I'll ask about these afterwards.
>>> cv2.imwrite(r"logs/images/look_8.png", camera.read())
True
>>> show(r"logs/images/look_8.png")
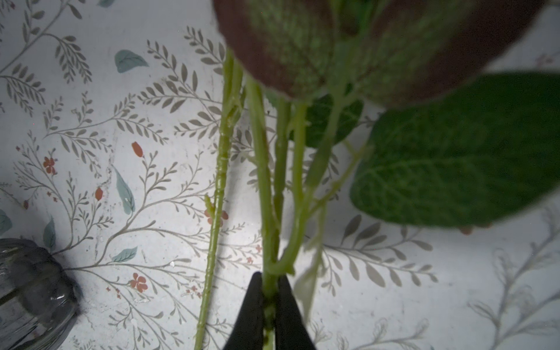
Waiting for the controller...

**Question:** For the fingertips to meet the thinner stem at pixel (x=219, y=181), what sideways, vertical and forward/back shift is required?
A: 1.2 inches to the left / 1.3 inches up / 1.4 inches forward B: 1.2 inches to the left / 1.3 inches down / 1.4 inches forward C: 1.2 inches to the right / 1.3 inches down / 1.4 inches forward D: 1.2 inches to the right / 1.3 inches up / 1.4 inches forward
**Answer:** A

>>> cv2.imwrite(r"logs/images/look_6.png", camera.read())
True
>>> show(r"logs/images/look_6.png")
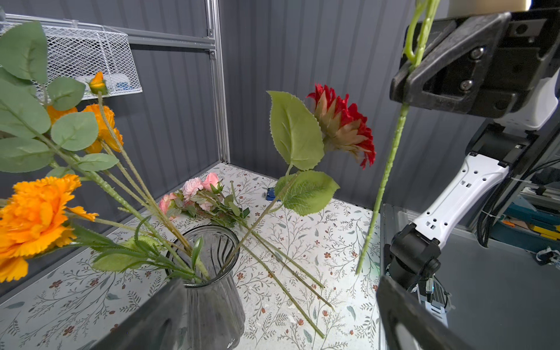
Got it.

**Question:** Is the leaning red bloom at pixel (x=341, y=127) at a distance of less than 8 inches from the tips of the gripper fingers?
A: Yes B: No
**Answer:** A

